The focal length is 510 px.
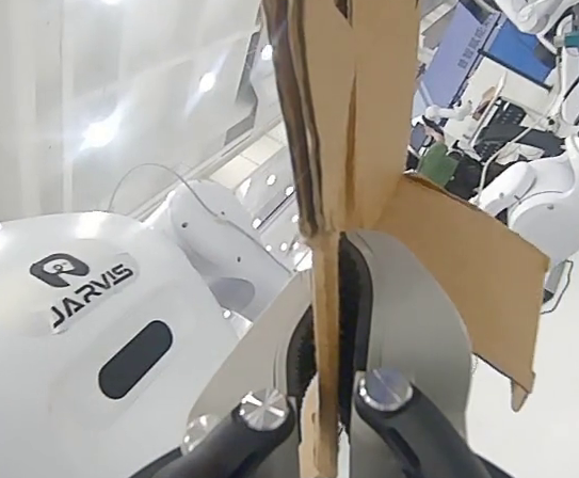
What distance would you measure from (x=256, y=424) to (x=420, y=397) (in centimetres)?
2.7

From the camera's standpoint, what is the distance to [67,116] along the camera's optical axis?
16.176 feet

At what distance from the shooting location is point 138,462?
316 millimetres

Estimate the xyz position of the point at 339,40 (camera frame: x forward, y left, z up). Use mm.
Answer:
(98, -10, 36)

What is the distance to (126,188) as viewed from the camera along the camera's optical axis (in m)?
5.832

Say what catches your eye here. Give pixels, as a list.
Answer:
- carton (350,48)

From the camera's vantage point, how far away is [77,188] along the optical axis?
533.6 cm

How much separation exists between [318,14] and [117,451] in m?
0.298

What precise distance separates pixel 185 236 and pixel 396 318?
46.3 centimetres

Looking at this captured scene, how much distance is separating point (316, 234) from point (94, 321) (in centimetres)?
27.0

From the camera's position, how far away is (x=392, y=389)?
0.276 ft

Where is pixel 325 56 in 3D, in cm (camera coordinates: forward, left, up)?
(9.2, -0.7, 3.2)

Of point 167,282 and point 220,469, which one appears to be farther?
point 167,282

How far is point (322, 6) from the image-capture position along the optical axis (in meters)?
0.089

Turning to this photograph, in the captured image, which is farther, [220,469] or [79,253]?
[79,253]

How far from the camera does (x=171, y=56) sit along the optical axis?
18.141ft

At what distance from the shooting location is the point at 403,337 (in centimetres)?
9.8
